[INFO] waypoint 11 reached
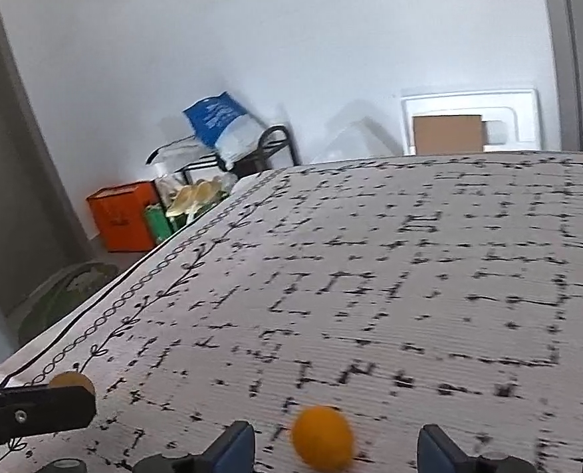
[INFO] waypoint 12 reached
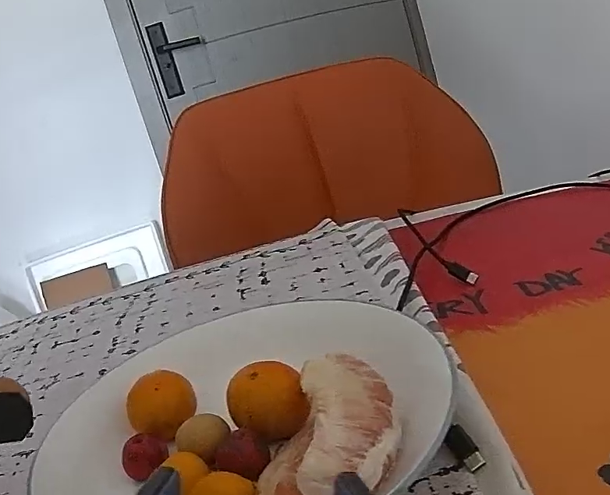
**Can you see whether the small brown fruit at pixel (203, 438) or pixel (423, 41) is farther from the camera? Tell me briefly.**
My answer is pixel (423, 41).

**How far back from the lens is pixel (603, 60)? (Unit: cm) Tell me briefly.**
The camera is 88 cm from pixel (603, 60).

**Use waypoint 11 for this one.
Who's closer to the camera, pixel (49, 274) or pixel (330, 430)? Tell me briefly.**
Pixel (330, 430) is nearer the lens.

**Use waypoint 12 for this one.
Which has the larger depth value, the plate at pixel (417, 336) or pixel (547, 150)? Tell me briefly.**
Pixel (547, 150), by depth.

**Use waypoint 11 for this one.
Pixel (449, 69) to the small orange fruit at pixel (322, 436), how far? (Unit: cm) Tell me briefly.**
161 cm or so.

